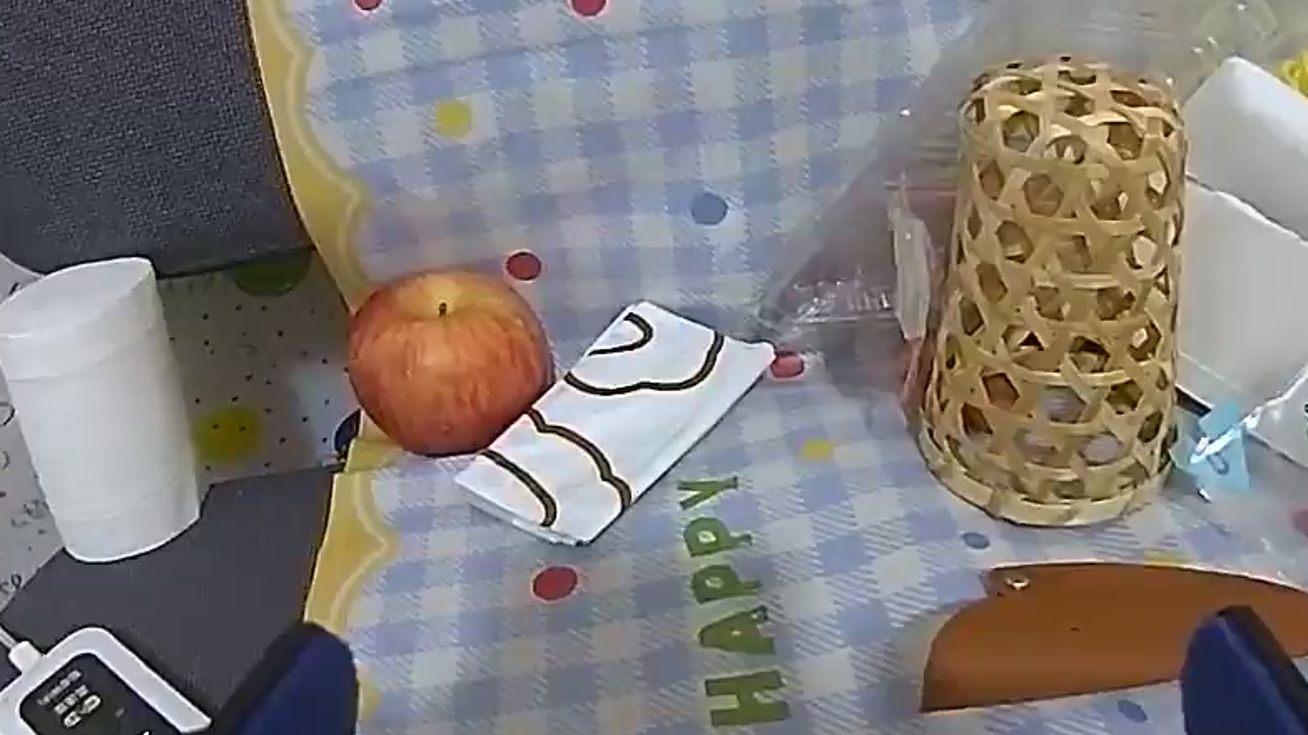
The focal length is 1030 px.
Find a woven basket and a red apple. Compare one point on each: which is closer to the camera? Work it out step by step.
Woven basket: pixel (1053, 348), depth ≈ 29.6 cm
Red apple: pixel (450, 356), depth ≈ 38.0 cm
Compare the depths: 29.6 < 38.0
Closer: woven basket
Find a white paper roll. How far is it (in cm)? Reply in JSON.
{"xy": [87, 363], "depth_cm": 31.9}
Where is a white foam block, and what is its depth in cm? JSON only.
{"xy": [1267, 296], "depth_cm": 33.1}
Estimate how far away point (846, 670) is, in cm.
29.0
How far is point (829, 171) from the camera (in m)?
0.42
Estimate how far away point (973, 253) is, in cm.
30.3
